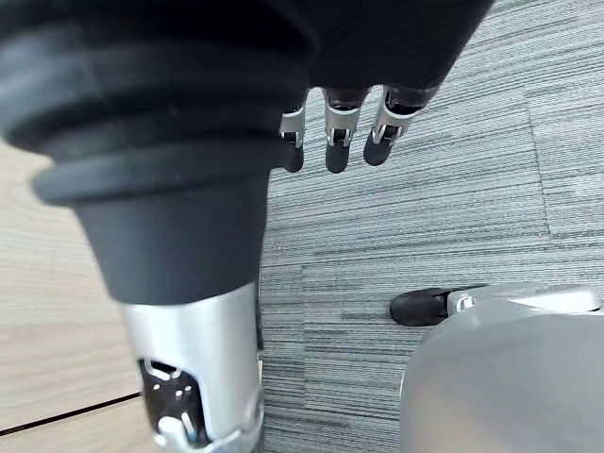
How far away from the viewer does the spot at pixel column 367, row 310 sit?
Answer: 59.7 cm
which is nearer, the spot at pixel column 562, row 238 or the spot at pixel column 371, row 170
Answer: the spot at pixel column 562, row 238
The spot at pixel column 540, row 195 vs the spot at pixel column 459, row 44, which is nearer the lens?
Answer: the spot at pixel column 459, row 44
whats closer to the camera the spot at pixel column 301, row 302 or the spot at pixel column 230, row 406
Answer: the spot at pixel column 230, row 406
